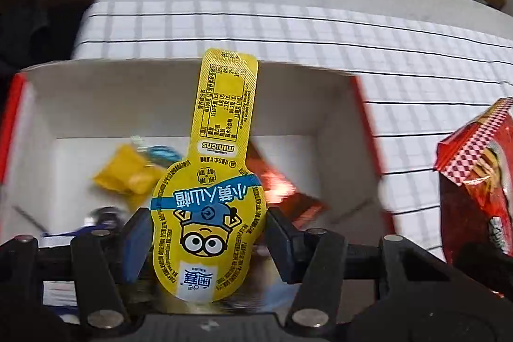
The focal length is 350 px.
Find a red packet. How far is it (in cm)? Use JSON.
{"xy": [483, 163], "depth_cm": 14.5}
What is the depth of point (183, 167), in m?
0.15
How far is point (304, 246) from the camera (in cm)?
11.1
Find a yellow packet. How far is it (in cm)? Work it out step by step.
Location: (208, 205)
Edge pixels: (175, 163), (263, 193)
Size in pixels = √((263 − 175)² + (193 − 163)²) = 93 px
Real size ≈ 4.0 cm
Depth = focal length × real size ÷ size in pixels = 350 × 4.0 ÷ 93 = 15.1 cm
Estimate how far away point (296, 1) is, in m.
0.49
